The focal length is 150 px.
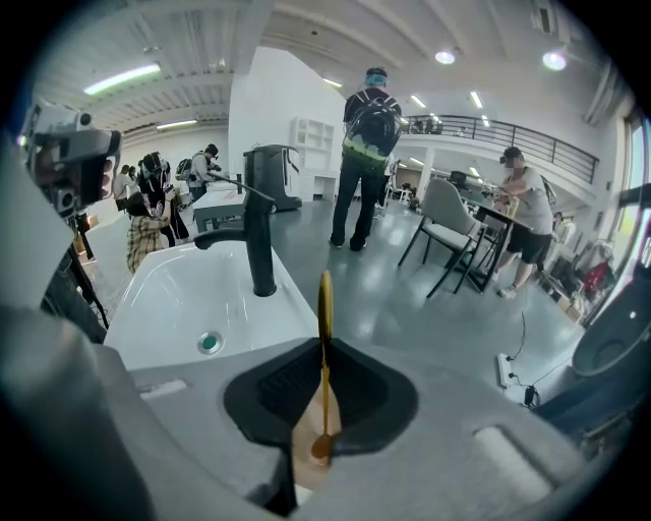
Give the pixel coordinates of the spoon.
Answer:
(326, 401)

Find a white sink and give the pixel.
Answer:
[169, 295]

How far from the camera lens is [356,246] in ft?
5.023

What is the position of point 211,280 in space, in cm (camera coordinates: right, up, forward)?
(-28.0, -4.6, 31.7)

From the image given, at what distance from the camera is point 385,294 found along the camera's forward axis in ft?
3.390

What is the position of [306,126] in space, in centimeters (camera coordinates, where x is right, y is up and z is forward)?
(-44.9, 302.0, 275.3)

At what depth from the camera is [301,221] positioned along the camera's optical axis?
7.022 feet

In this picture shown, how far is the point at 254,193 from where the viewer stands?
0.187 metres

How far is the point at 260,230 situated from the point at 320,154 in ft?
13.370

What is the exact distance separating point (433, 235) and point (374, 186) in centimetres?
63.0

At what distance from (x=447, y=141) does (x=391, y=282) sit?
5.765 meters

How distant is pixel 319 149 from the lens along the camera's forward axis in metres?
3.204

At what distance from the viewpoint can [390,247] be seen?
5.617 feet

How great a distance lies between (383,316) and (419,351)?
28.2 cm

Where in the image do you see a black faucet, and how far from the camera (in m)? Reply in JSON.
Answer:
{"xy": [259, 244], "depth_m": 0.220}

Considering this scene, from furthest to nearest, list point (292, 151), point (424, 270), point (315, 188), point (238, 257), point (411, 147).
1. point (411, 147)
2. point (315, 188)
3. point (292, 151)
4. point (424, 270)
5. point (238, 257)

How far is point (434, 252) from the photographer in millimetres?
1771

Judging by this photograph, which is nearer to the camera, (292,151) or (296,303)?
(296,303)

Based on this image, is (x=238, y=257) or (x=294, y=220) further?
(x=294, y=220)

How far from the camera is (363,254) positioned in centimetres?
148.6
